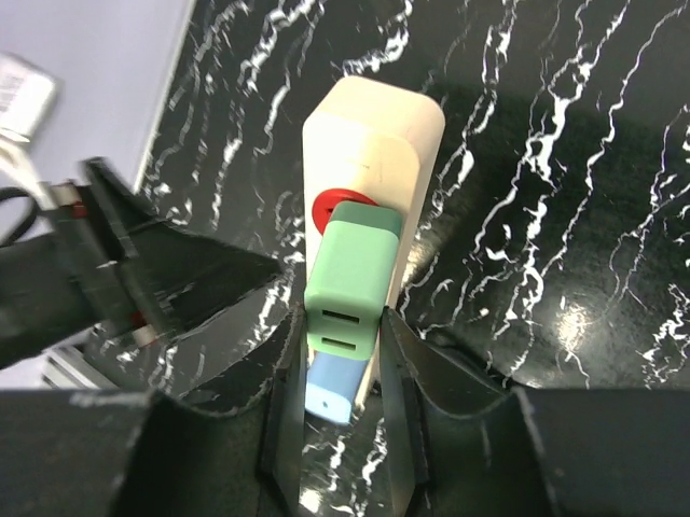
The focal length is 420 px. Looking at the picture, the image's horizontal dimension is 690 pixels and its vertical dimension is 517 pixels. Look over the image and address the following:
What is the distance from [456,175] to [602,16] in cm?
15.3

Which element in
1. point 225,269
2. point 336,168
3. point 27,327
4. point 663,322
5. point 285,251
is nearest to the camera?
point 336,168

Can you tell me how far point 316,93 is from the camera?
402 millimetres

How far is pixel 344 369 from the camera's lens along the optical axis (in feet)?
0.690

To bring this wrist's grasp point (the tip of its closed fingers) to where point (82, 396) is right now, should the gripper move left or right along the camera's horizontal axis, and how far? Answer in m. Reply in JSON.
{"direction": "left", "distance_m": 0.020}

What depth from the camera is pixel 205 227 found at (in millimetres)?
458

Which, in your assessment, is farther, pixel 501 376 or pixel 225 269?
pixel 501 376

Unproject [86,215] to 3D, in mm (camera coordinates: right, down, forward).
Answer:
(-132, -24, 211)

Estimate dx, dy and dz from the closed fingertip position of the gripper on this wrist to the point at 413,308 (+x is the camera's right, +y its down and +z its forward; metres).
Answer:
(0.058, 0.021, 0.222)

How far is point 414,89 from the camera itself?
0.366 metres

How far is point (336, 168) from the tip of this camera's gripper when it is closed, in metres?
0.055

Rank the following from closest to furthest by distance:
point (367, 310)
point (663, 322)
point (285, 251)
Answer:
point (367, 310) → point (663, 322) → point (285, 251)

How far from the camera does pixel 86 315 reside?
0.218 meters

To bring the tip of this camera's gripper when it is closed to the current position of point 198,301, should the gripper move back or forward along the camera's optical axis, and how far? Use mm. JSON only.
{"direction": "forward", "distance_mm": 89}

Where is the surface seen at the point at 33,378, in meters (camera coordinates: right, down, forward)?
(-0.431, 0.158, 0.571)

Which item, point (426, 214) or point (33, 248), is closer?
point (33, 248)

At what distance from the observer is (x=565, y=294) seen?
0.324m

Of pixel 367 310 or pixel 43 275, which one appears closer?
pixel 367 310

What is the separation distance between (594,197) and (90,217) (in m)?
0.333

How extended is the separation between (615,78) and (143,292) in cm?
34.9

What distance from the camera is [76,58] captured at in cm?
43.9

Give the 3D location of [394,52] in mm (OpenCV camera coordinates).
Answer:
(40, -187, 372)

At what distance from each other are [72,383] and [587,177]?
0.635 meters

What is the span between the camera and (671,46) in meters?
0.294

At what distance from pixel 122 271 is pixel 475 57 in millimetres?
309

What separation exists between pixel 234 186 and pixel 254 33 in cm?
15.7

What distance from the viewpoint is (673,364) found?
0.298 metres
